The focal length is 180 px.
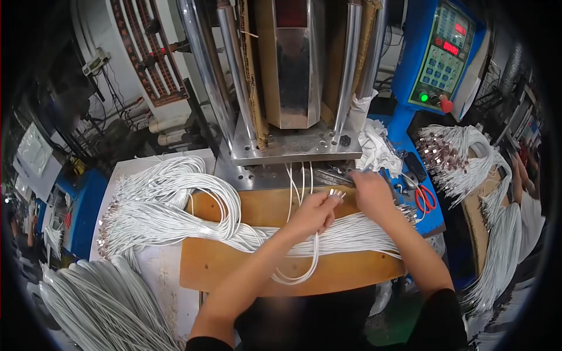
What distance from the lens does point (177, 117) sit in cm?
99.6

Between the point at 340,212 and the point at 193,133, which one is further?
the point at 193,133

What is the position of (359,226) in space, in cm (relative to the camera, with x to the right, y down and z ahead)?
(18.5, 11.2, 36.6)

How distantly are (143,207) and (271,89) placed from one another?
1.557 ft

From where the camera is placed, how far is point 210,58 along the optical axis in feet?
0.917

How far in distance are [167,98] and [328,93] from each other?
0.378 meters

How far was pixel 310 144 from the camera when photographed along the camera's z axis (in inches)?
14.53

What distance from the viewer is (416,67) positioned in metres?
0.246

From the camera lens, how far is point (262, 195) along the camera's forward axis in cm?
45.1

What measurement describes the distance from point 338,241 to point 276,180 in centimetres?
22.6

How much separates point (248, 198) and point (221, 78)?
0.299m

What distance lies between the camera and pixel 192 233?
367 millimetres

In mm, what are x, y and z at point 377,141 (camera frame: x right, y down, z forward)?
(292, -102, 462)

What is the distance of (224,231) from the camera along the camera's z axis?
1.167 feet

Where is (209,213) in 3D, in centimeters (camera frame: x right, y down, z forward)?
(-17.0, 9.4, 42.3)

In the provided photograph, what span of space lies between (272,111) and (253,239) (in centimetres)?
25.8

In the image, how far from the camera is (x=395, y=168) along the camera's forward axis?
43.8 centimetres

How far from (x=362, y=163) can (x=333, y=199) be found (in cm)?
19.7

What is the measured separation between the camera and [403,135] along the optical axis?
0.432m
